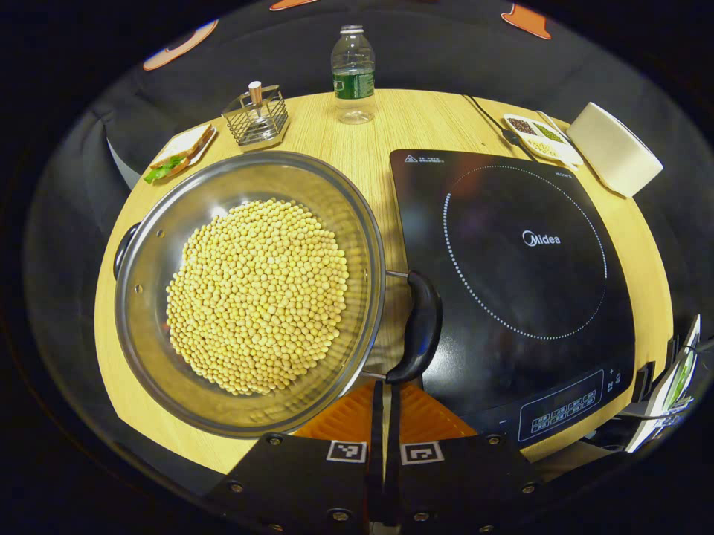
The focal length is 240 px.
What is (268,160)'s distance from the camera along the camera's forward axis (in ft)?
0.660

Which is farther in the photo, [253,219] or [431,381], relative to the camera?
[253,219]

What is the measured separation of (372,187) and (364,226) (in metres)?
0.120

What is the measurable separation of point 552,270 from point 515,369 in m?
0.101

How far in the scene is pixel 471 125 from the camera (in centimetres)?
30.5

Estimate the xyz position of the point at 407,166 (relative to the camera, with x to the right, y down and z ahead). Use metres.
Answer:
(0.046, -0.109, 0.204)

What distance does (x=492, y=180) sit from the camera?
19.1 centimetres

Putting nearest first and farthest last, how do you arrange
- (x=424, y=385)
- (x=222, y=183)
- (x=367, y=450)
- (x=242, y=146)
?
(x=367, y=450)
(x=424, y=385)
(x=222, y=183)
(x=242, y=146)

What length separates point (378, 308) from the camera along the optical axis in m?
0.137

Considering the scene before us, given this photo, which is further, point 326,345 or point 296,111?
point 296,111

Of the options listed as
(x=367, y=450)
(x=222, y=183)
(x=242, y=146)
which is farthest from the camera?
(x=242, y=146)

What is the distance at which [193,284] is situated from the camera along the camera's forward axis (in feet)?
0.687

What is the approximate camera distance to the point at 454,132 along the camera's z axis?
29.6 cm

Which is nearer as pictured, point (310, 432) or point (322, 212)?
point (310, 432)

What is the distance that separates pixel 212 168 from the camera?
200 mm

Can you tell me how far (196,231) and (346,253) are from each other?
18.2cm

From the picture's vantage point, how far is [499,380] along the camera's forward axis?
0.129 metres

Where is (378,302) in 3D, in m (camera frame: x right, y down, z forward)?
(0.012, 0.024, 0.139)

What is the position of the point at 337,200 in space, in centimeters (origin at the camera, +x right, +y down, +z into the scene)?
(-1.7, -6.3, 19.0)

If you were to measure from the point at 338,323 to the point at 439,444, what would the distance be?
14.0 centimetres

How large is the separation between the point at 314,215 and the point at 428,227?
0.365 feet

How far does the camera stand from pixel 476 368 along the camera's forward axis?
0.135m

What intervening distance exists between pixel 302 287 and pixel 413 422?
6.05 inches
